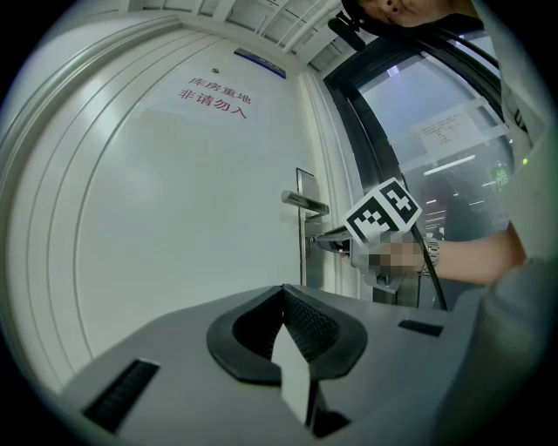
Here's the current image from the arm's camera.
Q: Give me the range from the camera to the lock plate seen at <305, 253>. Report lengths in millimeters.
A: 303 mm
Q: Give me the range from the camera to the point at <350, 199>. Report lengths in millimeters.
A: 393 mm
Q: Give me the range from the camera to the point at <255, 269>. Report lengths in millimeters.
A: 234 mm
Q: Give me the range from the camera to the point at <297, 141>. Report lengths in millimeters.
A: 380 mm
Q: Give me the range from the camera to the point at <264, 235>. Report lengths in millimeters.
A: 259 mm
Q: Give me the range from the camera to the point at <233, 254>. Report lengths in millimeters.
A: 217 mm
